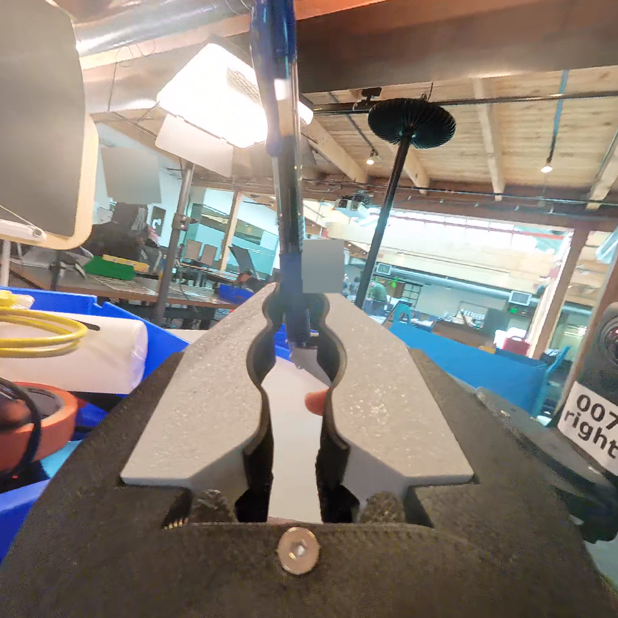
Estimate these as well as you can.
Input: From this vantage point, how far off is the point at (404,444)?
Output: The point at (404,444) sits about 7.0 centimetres away.
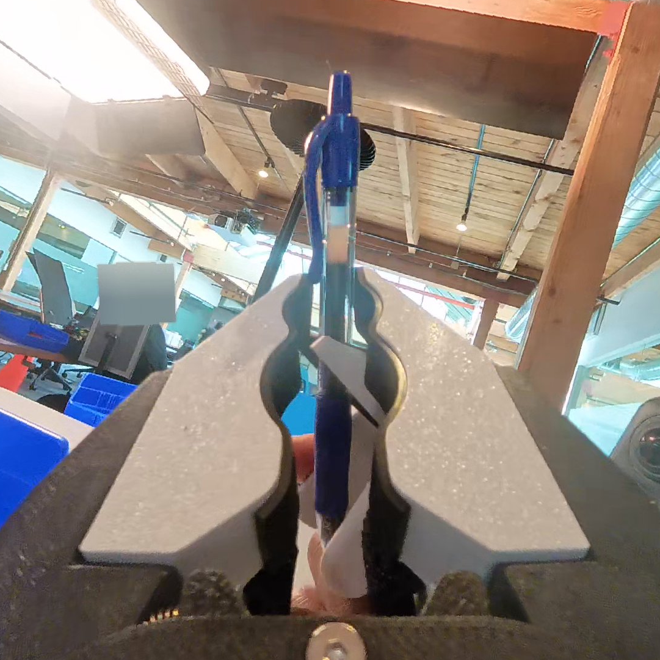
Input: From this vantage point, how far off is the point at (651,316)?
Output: The point at (651,316) sits about 436.4 centimetres away.
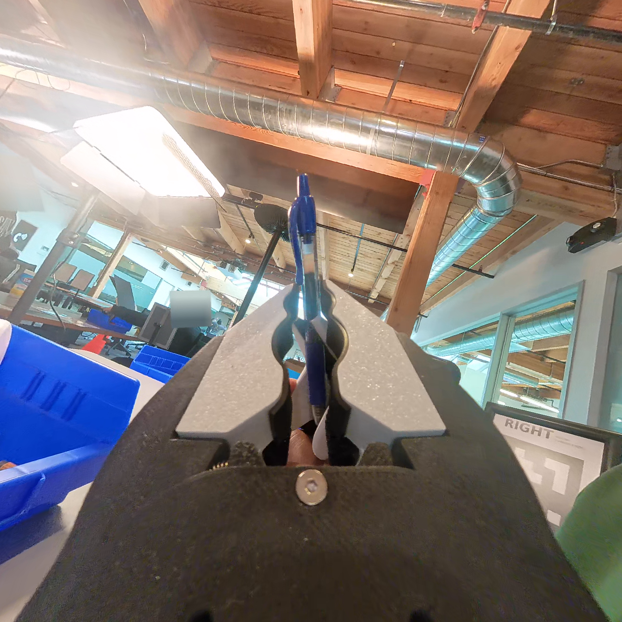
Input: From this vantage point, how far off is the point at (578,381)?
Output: The point at (578,381) sits about 177.8 centimetres away.
